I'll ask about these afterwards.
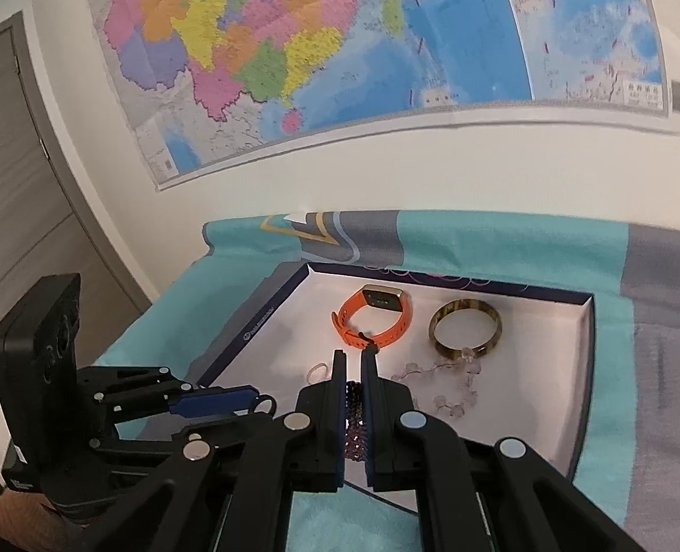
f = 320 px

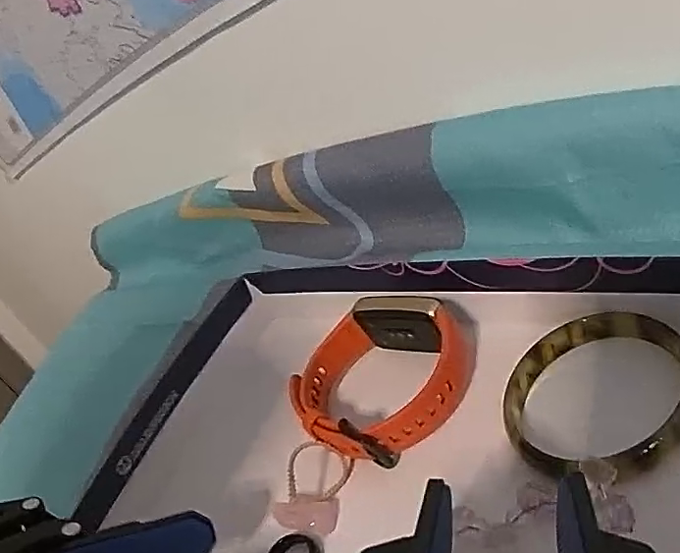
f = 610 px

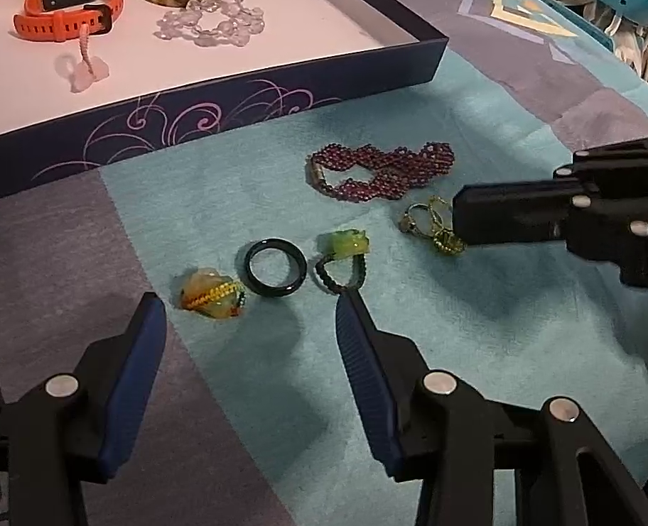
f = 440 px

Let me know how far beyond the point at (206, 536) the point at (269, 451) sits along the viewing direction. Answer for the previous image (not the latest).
It's 5.5 centimeters farther away.

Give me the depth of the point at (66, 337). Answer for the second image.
Roughly 52.1 centimeters.

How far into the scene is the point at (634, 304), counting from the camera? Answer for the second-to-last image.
I'd estimate 17.3 centimeters.

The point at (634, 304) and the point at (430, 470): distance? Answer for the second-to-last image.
Close to 8.6 centimeters.

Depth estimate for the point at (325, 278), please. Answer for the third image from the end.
Around 36.3 centimeters.

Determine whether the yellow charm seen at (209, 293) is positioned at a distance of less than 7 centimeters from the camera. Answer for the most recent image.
no

